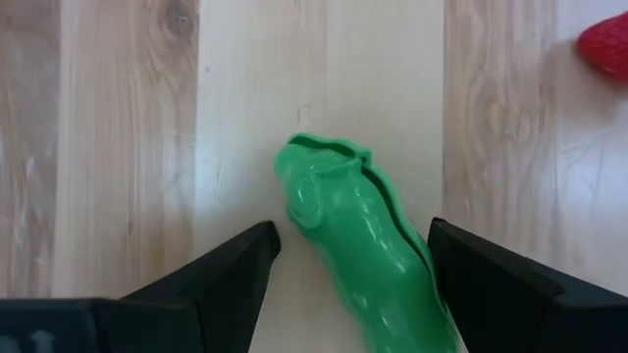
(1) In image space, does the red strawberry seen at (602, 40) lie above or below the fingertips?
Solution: Above.
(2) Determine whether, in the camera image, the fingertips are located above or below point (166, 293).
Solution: Above.
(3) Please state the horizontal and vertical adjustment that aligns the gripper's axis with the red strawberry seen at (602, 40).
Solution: Right by 8.4 cm / up by 6.3 cm.
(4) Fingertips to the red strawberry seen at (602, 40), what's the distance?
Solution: Around 10.6 cm.
